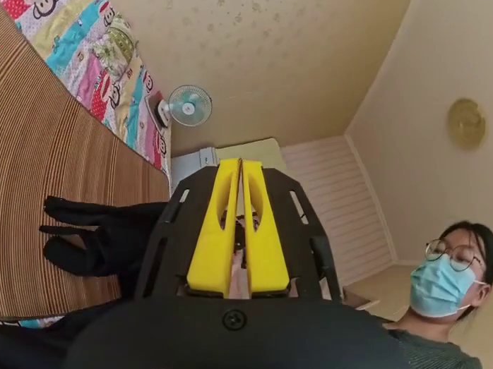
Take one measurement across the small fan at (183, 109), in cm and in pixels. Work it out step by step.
Real size: about 34.1 cm
Endpoints: (183, 85), (183, 125)
Size in pixels = 125 - 85 = 40 px
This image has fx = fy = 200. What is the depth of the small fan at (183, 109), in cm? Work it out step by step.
Depth = focal length * real size / size in pixels = 200 * 34.1 / 40 = 170.5 cm
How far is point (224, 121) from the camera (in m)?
2.340
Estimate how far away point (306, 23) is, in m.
1.415
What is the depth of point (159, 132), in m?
1.590
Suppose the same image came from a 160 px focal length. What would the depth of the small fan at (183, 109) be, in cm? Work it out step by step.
Depth = focal length * real size / size in pixels = 160 * 34.1 / 40 = 136.4 cm
